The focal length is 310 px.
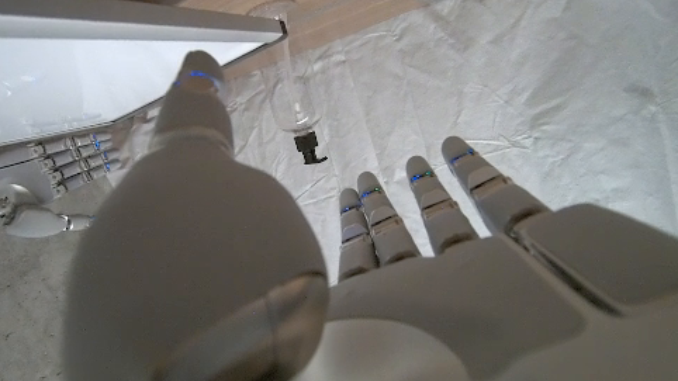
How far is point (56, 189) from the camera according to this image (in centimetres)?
46.4

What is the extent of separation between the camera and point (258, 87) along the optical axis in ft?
2.632

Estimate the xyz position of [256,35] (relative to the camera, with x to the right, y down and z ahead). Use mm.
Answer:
(-60, -102, 219)

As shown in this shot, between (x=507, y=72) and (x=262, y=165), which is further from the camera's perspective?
(x=262, y=165)

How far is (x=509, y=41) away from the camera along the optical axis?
0.627m

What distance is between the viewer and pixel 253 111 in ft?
2.700

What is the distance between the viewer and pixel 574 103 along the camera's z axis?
62.5 centimetres

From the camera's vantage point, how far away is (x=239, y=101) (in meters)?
0.826

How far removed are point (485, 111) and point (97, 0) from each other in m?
0.692

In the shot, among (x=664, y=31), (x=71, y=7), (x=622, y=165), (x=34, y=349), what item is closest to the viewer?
(x=71, y=7)

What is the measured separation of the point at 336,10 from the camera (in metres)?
0.487

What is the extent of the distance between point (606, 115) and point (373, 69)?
0.460 meters

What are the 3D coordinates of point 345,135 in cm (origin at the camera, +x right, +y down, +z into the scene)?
(1.4, -12.7, 78.0)

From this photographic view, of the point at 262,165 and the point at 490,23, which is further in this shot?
the point at 262,165

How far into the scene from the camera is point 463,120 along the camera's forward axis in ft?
2.269

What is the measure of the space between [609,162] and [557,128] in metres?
0.111

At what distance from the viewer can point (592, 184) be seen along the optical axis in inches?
25.76

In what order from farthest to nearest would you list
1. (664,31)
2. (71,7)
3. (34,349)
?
(34,349)
(664,31)
(71,7)

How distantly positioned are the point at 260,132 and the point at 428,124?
0.433 metres

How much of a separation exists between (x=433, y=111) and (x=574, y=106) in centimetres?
25.9

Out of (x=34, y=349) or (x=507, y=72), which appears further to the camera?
(x=34, y=349)

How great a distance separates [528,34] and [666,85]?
0.796 feet

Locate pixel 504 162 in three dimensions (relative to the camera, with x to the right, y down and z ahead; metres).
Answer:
(0.355, -0.057, 0.691)
